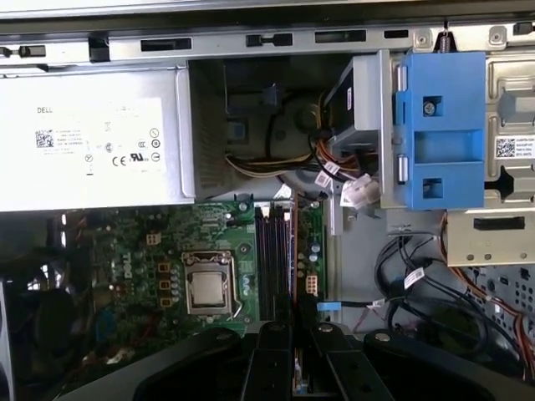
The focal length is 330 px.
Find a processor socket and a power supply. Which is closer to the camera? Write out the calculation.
Processor socket: at (206, 289), depth: about 33.6 cm
Power supply: at (92, 141), depth: about 18.8 cm
Compare the depths: 18.8 < 33.6
Closer: power supply
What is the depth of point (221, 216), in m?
0.335
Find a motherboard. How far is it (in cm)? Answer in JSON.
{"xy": [135, 251], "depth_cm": 33.9}
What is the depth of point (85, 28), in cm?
17.0
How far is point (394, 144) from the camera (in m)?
0.183
